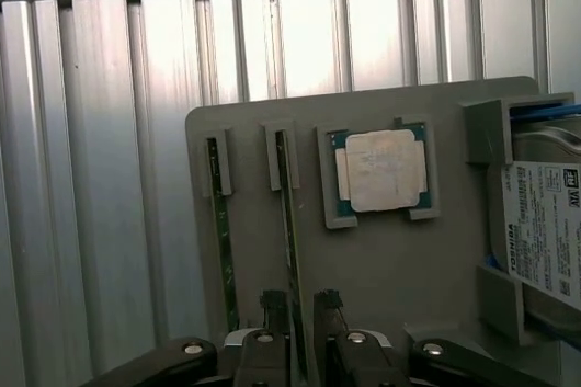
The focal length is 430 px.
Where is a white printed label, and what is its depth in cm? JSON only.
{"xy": [561, 219], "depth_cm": 18.4}
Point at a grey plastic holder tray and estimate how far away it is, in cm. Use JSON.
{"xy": [400, 265], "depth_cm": 25.2}
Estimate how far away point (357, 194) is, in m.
0.235
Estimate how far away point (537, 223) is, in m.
0.201
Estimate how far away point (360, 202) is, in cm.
23.5
